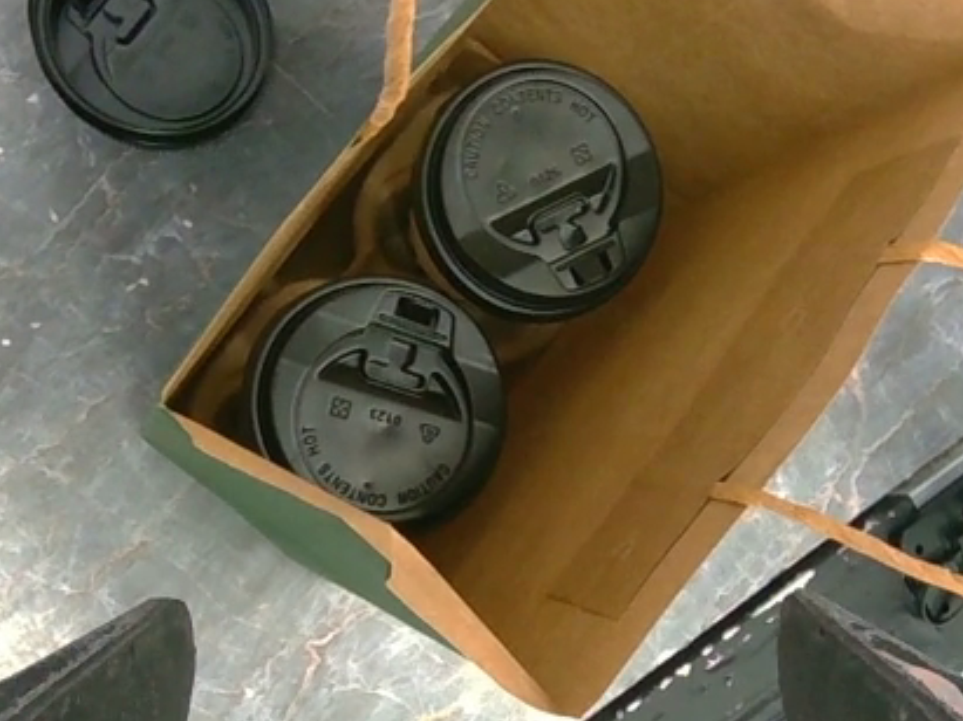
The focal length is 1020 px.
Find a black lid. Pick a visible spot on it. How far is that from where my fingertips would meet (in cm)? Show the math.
Where the fingertips would meet: at (480, 617), depth ≈ 14.9 cm
Black lid: at (151, 12), depth ≈ 41.3 cm
Forward = object depth - fingertip depth = 41.3 - 14.9 = 26.4 cm
Right of the fingertips ≈ -13.9 cm
Down from the fingertips ≈ -21.4 cm
Distance = √(forward² + right² + down²) = √(26.4² + (-13.9)² + (-21.4)²) = 36.7 cm
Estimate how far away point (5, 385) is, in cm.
41.5
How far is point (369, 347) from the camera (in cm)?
33.0
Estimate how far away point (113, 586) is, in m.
0.43
